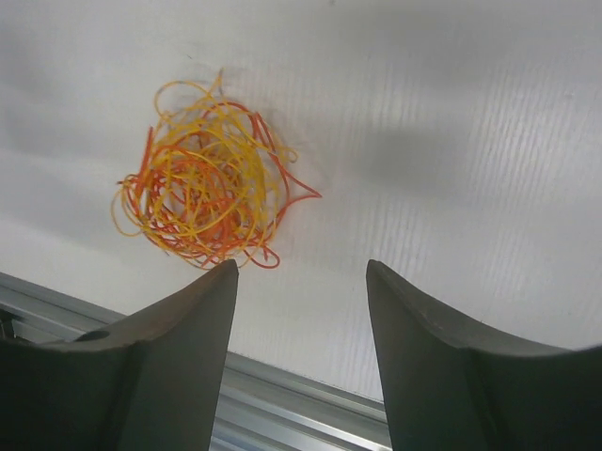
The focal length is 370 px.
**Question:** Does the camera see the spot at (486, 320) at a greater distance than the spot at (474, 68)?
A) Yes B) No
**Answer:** A) Yes

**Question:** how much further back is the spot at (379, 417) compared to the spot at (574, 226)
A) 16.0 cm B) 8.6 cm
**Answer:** B) 8.6 cm

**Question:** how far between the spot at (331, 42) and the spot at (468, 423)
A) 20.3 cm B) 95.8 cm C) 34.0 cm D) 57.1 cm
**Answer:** A) 20.3 cm

